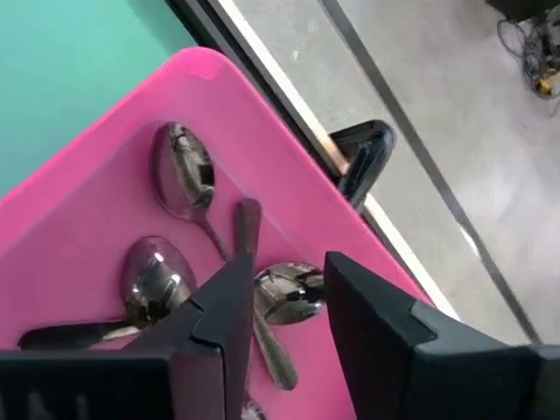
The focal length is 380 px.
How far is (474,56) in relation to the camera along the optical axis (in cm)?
191.3

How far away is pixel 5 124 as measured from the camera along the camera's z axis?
0.592 feet

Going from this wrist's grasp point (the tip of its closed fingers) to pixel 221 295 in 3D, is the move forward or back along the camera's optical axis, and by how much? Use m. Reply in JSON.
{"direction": "back", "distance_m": 0.031}

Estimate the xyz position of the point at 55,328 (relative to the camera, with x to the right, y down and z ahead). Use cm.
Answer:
(-10.8, 5.7, 17.7)

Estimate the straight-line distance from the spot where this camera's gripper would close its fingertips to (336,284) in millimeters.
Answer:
19

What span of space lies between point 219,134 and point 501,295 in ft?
6.579

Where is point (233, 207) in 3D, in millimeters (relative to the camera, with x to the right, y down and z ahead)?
(-29, -2, 235)

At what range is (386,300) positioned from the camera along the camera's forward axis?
2.98 inches

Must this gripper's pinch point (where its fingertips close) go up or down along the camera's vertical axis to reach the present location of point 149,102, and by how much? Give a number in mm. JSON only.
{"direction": "up", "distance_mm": 68}

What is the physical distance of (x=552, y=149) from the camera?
222.7cm

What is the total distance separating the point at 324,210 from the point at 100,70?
0.146m

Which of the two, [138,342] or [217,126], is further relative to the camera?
[217,126]

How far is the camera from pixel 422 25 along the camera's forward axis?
172.6 centimetres

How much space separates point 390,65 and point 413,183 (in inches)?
19.46

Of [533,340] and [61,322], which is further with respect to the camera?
[533,340]

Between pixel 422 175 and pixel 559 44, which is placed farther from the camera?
pixel 559 44

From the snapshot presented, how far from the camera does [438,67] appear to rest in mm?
1752

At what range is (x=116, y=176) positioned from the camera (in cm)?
20.0

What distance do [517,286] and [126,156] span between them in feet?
7.120

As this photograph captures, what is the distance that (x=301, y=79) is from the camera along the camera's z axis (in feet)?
4.382

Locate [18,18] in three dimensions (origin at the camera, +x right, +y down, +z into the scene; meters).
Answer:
(-0.134, -0.098, 0.187)

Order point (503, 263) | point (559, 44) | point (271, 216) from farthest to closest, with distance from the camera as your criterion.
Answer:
point (559, 44) > point (503, 263) > point (271, 216)

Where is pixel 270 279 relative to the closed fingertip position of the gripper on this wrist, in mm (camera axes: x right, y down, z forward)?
(-11, 22, 113)

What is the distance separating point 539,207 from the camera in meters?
2.099

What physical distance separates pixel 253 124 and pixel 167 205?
6.5 centimetres

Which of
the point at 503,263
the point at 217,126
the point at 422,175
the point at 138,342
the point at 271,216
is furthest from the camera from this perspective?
the point at 503,263

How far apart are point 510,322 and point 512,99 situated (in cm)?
114.2
